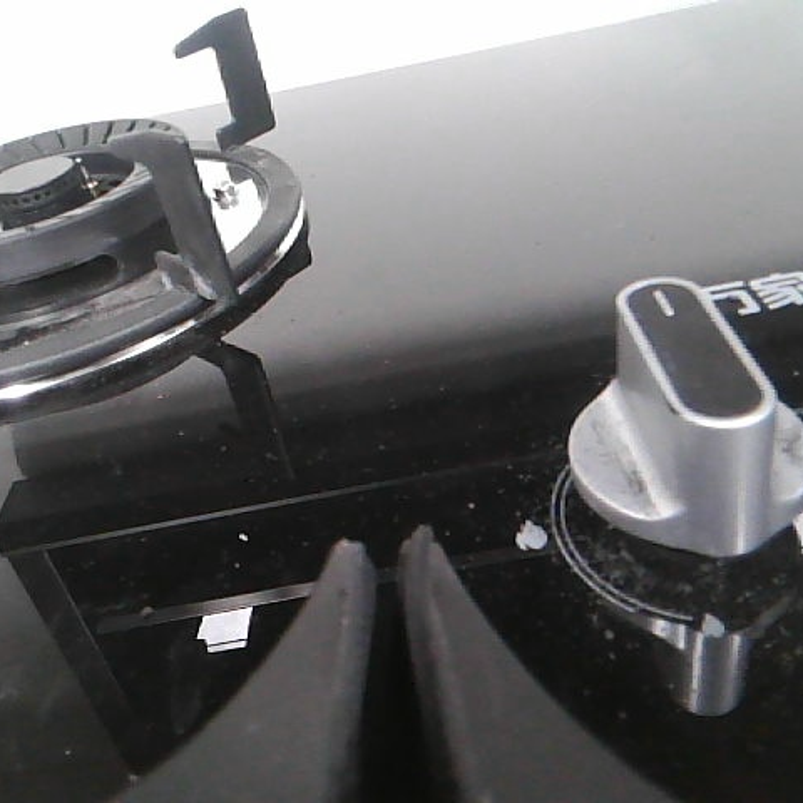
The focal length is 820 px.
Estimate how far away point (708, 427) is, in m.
0.122
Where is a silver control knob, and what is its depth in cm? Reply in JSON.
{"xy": [691, 455], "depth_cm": 12.7}
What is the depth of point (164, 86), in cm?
58.8
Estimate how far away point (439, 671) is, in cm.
7.3
